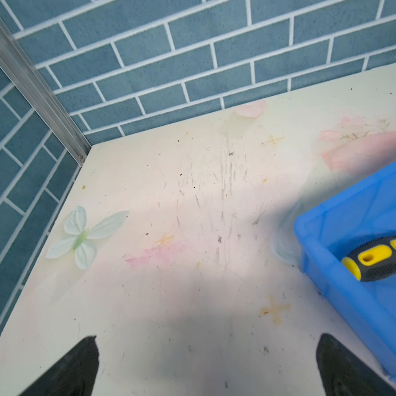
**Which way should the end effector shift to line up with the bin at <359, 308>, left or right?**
right

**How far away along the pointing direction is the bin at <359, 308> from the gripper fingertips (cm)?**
2.1

